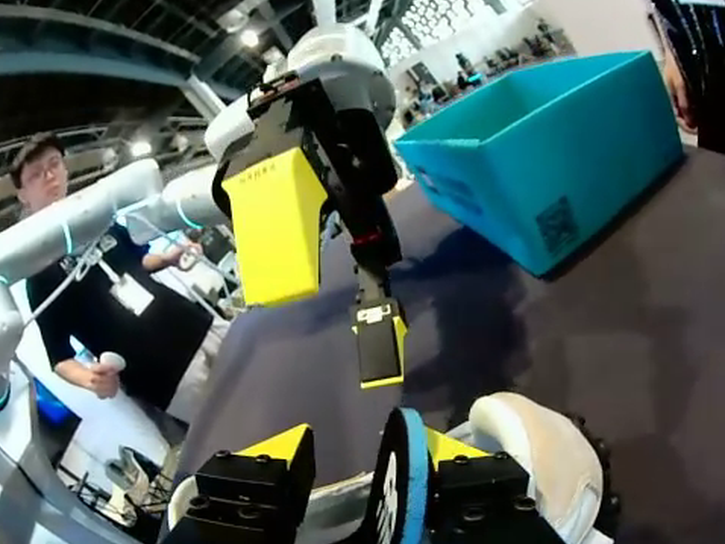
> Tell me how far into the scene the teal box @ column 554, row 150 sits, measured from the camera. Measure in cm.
22.3 centimetres.
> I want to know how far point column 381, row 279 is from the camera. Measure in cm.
18.6 centimetres.
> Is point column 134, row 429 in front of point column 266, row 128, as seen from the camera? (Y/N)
N.
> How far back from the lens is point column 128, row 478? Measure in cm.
131.2 centimetres.
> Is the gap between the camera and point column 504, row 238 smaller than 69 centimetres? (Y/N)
Y.
